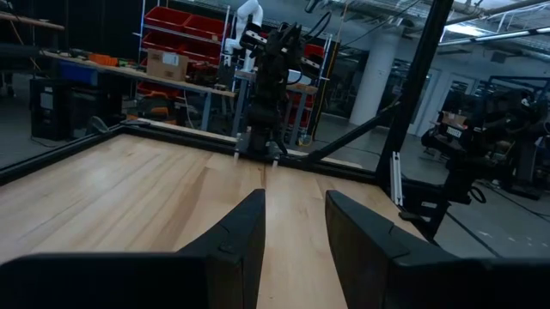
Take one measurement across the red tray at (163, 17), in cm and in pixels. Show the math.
Actual size: about 50.8 cm
Edges: (147, 13), (184, 22)
Size in the image = sqrt((184 - 147)^2 + (22 - 13)^2) = 38 px
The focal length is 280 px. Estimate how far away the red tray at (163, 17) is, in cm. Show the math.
Distance = focal length * actual size / size in the image = 280 * 50.8 / 38 = 374.3 cm
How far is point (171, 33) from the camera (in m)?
3.80
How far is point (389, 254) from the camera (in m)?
0.06
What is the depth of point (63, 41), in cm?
374.3
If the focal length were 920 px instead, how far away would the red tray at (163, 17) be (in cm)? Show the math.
Distance = focal length * actual size / size in the image = 920 * 50.8 / 38 = 1229.9 cm
